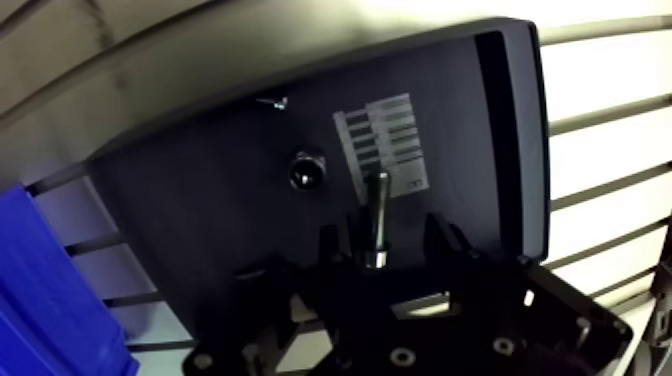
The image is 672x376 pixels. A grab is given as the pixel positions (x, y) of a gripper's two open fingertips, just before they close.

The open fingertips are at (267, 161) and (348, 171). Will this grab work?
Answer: Yes

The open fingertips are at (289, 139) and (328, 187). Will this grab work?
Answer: Yes

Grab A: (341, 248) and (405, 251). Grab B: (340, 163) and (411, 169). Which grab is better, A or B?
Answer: A

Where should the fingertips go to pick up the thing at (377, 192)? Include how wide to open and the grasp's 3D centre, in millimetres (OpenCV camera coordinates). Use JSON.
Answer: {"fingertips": [[349, 258], [412, 225]], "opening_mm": 38, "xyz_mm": [31, 26, 198]}

